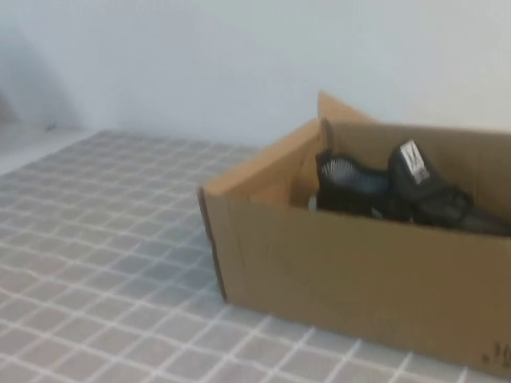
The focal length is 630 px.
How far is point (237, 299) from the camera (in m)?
0.608
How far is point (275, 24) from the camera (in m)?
0.902
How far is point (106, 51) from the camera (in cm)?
109.1
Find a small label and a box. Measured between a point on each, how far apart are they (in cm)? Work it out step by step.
Small label: pixel (410, 151), depth ≈ 61.1 cm
Box: pixel (450, 295), depth ≈ 47.2 cm
Offset across the image ≈ 13.3 cm
Depth offset = 61.1 − 47.2 = 13.9 cm
Total distance = √(offset across the image² + depth offset²) = √(13.3² + 13.9²) = 19.2 cm
